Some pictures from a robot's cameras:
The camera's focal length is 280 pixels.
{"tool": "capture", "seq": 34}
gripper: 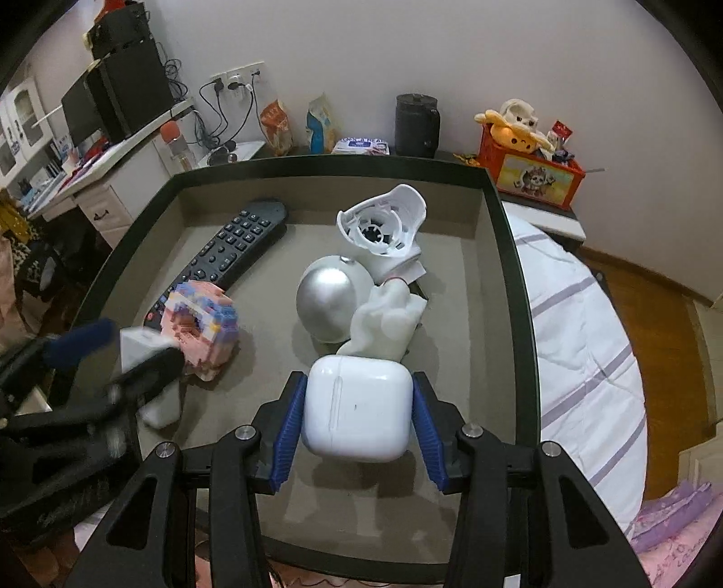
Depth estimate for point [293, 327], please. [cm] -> about 17.1 centimeters
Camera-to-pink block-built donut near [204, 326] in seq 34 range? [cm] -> about 13.9 centimeters
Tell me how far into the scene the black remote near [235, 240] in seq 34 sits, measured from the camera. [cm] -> about 19.3 centimeters
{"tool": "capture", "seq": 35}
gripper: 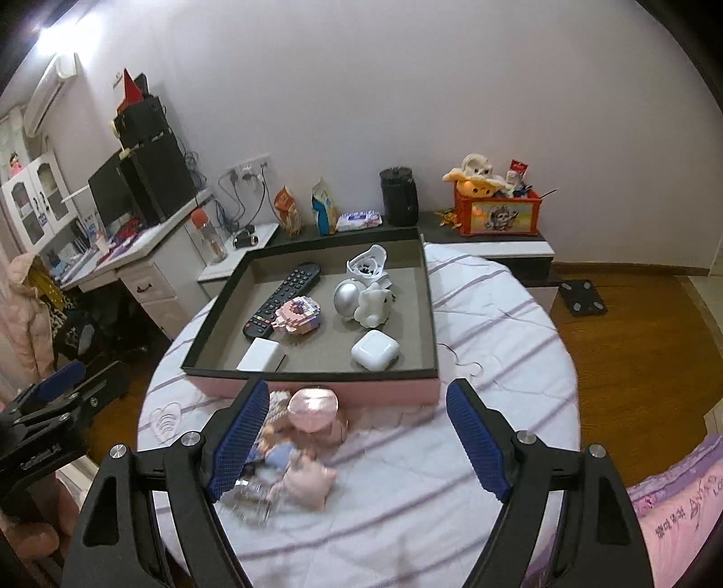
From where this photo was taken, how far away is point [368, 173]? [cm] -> about 108.2 centimeters
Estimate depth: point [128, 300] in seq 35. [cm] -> about 141.7 centimeters
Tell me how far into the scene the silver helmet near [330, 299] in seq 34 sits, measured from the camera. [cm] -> about 13.6 centimeters
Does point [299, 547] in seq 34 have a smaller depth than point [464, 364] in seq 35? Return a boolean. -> true
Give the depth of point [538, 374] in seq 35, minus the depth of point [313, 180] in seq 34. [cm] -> 3.8 centimeters
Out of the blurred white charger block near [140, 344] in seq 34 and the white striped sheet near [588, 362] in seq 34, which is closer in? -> the blurred white charger block
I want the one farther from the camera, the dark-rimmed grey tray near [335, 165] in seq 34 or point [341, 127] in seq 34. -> point [341, 127] in seq 34
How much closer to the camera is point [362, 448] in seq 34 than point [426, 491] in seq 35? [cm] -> 9.8 centimeters
